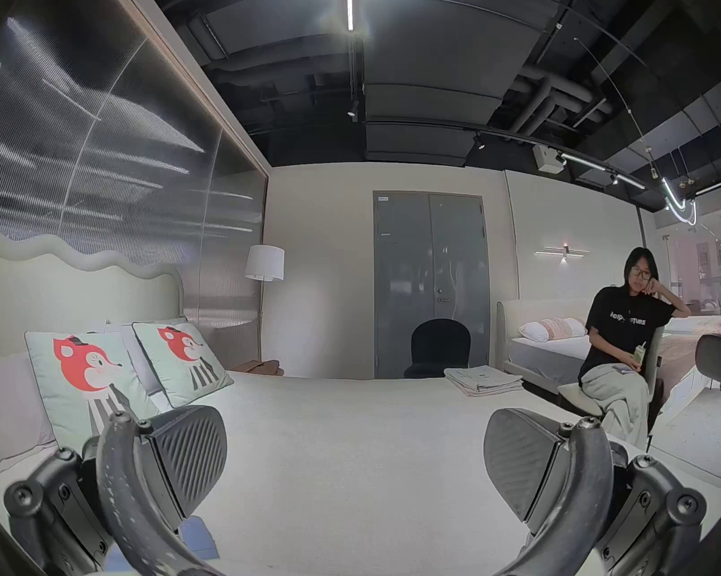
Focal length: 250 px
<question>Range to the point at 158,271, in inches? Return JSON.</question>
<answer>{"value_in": 48.3}</answer>
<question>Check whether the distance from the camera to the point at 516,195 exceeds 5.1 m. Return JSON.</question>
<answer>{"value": false}</answer>
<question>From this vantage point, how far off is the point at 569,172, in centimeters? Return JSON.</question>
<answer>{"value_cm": 305.9}</answer>
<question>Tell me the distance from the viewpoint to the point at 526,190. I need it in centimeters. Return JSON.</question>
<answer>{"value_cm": 300.4}</answer>
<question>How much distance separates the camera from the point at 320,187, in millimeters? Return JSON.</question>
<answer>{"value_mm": 3086}</answer>
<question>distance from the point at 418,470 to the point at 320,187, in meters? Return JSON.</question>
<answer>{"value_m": 3.188}</answer>
